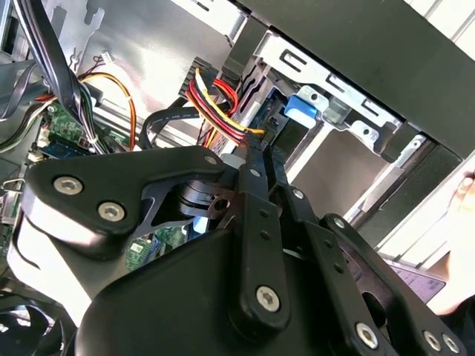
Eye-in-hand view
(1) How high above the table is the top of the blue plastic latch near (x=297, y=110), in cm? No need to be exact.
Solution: 17
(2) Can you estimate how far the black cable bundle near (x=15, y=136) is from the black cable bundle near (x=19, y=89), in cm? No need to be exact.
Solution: 11
